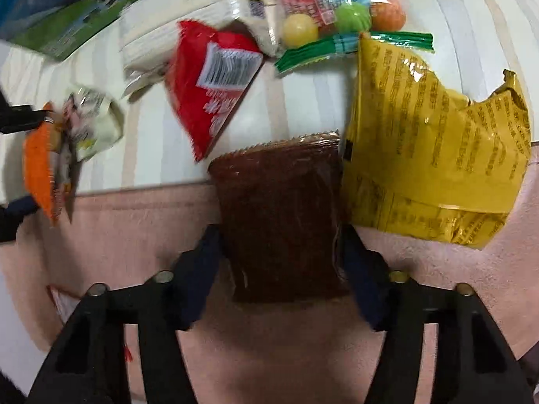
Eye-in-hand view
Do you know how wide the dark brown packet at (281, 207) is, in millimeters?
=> ~54 mm.
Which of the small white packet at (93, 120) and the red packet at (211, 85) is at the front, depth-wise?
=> The red packet.
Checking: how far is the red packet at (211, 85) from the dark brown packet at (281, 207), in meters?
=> ~0.065 m.
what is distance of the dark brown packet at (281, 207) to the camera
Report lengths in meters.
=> ~0.103 m.
